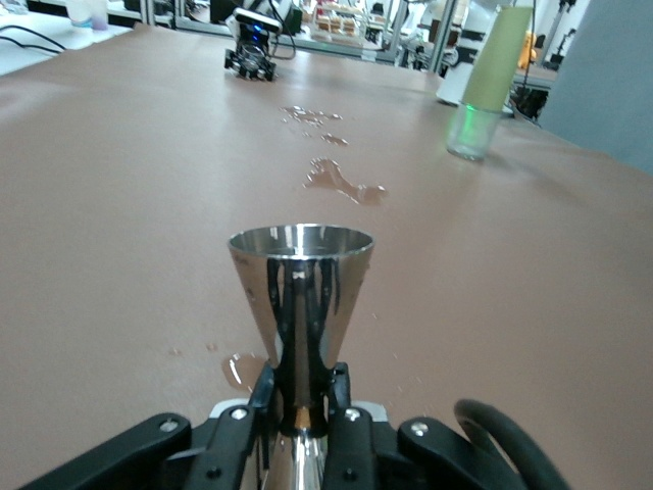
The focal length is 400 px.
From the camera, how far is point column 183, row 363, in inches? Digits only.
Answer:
9
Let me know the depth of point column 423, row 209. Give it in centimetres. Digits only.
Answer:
48
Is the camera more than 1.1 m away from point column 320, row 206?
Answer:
No
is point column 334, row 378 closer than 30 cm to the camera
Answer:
Yes
